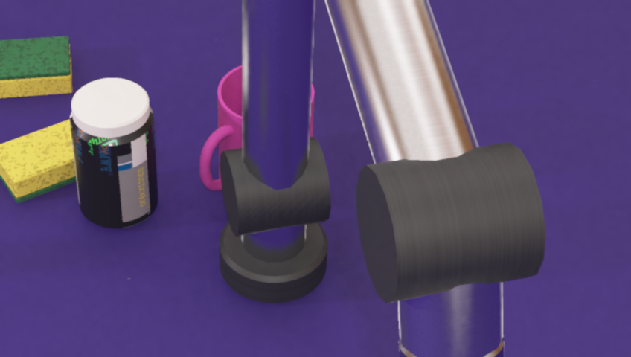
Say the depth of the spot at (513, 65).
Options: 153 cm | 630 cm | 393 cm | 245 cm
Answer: 153 cm
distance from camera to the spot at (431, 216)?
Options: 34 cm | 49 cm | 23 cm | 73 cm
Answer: 73 cm
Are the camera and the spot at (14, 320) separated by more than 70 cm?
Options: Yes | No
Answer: Yes
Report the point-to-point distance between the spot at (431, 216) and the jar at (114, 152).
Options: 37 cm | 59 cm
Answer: 59 cm
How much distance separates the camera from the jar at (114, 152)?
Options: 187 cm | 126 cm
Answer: 126 cm
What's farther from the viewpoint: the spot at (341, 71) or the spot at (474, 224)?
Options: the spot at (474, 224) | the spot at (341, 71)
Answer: the spot at (341, 71)
